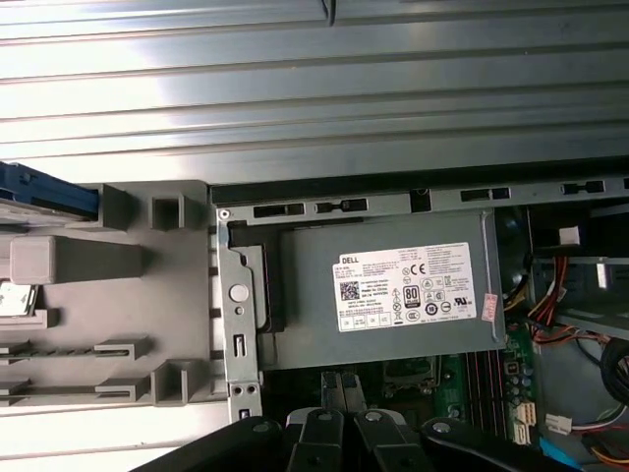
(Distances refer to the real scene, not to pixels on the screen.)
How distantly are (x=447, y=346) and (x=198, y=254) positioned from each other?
9.61 inches

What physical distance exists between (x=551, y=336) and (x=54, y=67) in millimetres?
535

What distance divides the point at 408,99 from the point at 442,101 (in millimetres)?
34

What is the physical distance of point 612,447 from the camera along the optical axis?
357mm

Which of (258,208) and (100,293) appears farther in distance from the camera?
(100,293)

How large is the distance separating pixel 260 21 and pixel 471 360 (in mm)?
383

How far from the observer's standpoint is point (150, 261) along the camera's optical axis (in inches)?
14.41

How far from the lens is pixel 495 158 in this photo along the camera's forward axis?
1.252 ft

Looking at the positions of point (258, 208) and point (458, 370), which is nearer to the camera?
point (258, 208)

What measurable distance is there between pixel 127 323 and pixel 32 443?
14.6 cm

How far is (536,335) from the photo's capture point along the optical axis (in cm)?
33.7

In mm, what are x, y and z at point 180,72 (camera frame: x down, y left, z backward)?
(-167, 132, -381)

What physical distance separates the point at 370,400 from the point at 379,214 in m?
0.211

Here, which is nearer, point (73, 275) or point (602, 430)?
point (73, 275)

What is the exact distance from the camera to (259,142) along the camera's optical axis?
1.244 ft

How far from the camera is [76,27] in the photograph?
1.251 ft

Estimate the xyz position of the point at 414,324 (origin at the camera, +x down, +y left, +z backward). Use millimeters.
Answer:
(46, -55, -215)

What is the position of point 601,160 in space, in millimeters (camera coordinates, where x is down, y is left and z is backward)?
(-44, -159, -212)

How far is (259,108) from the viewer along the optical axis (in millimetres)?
380

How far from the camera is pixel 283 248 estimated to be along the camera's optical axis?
0.214 metres

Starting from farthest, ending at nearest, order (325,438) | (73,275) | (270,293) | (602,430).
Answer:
1. (602,430)
2. (73,275)
3. (270,293)
4. (325,438)

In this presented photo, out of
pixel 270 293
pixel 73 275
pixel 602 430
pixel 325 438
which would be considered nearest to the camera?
pixel 325 438

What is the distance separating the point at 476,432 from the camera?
0.100m
